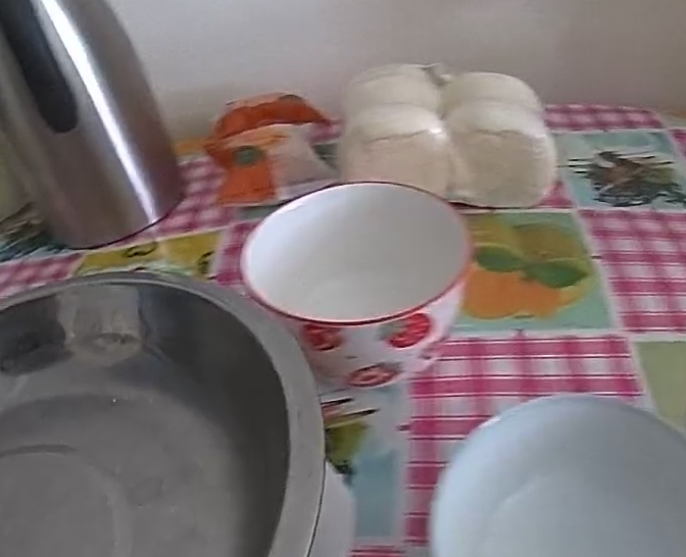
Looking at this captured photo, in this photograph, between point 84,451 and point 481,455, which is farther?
point 481,455

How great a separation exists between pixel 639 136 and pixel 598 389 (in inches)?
11.81

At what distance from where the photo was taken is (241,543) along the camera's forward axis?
0.455 ft

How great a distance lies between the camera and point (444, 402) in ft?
0.993

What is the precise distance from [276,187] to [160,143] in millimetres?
110

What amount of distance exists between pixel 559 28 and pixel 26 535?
59.4 cm

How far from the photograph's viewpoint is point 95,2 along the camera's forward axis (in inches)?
16.08

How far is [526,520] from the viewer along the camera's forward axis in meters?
0.219

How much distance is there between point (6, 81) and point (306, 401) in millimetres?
381

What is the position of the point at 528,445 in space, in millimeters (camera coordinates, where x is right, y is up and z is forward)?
(73, -59, 230)

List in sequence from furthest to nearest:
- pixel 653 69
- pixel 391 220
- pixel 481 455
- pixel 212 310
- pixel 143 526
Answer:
pixel 653 69, pixel 391 220, pixel 481 455, pixel 212 310, pixel 143 526

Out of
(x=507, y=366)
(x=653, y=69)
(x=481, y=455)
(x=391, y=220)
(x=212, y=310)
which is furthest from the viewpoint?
(x=653, y=69)

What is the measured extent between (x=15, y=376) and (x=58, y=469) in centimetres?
5.5

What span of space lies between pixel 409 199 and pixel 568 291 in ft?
0.352

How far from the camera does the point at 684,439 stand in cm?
20.9

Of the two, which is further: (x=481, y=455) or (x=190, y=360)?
(x=481, y=455)

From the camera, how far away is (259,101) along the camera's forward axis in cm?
52.5

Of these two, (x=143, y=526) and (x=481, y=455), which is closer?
(x=143, y=526)

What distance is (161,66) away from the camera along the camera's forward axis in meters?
0.585

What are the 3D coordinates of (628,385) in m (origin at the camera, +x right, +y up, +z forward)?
(0.150, -0.045, 0.299)

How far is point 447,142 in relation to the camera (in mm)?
398

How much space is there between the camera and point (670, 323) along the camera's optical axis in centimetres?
32.6

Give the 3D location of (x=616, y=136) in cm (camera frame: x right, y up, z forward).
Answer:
(24.0, 13.3, 50.1)
